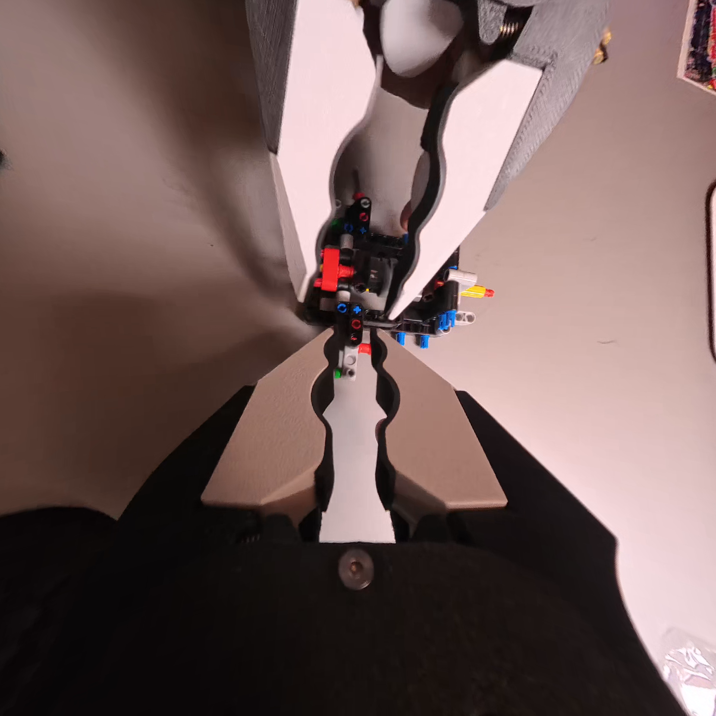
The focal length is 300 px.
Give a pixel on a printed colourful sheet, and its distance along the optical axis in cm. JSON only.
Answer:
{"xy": [697, 42], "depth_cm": 25.4}

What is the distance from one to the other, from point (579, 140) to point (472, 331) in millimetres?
175

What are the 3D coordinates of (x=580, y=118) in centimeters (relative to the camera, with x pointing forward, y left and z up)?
(22.9, -17.0, 18.3)

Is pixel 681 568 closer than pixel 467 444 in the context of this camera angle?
No

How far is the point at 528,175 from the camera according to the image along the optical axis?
0.22 metres

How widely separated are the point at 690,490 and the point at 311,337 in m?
0.30

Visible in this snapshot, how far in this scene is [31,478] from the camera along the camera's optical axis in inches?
6.10

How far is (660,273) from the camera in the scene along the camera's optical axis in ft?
0.76

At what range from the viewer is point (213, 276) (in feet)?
0.58

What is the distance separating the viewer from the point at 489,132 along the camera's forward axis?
0.10m

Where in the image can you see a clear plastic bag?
(689, 666)

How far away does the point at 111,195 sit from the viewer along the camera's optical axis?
6.77 inches

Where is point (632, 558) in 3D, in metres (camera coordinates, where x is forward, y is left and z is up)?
(0.209, -0.191, -0.140)

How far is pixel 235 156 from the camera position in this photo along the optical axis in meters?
0.18

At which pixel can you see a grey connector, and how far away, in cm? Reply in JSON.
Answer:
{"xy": [348, 362], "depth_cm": 16.0}

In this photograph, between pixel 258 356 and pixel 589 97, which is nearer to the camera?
pixel 258 356

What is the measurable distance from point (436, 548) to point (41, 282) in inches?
8.97

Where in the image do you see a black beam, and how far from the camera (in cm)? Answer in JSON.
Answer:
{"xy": [354, 323], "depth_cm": 15.4}

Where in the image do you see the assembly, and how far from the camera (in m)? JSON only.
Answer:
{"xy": [368, 267], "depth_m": 0.161}

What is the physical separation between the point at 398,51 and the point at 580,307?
0.20m

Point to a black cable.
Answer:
[710,242]

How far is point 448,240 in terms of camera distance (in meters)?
0.12

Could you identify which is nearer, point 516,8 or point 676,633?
point 516,8
